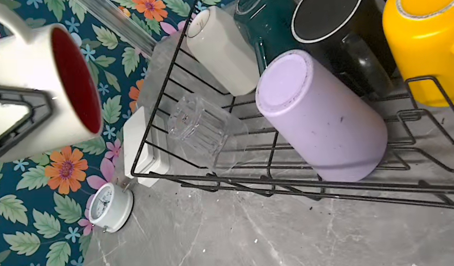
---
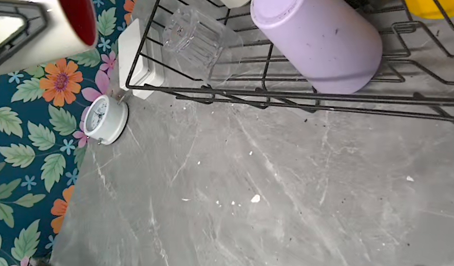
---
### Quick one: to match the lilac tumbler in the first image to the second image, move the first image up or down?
Up

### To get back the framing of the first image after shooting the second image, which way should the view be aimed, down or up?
Up

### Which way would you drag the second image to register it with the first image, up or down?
Down

